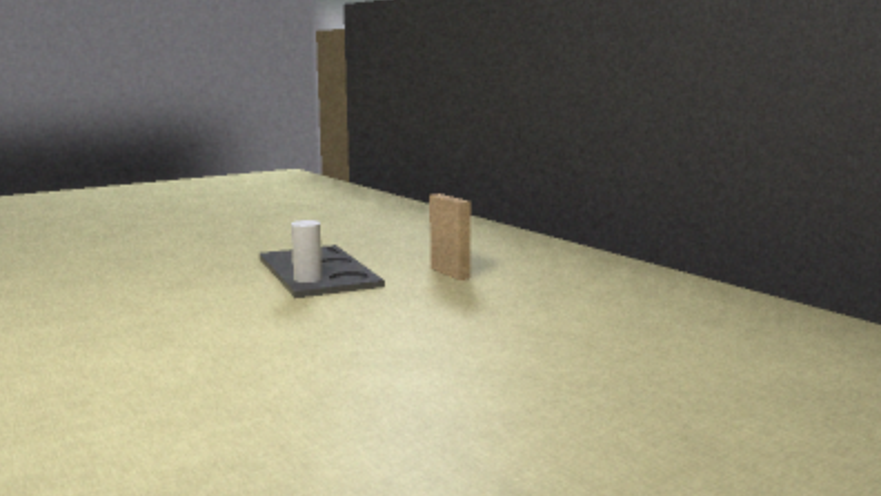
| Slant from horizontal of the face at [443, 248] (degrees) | 90° |
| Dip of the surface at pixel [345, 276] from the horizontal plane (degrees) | 1° |
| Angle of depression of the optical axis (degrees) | 14° |
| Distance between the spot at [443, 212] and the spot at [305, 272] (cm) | 17.9cm |
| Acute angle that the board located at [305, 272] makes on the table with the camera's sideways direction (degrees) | 66° |
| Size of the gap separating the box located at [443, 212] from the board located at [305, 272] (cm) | 7.9cm |
